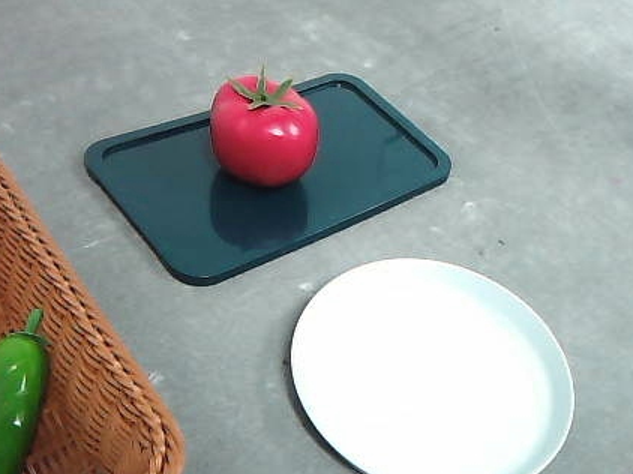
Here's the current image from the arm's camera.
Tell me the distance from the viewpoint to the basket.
366 mm.
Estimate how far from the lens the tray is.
585 mm.
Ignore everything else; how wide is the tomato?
80 mm.
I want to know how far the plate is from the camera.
455 mm.
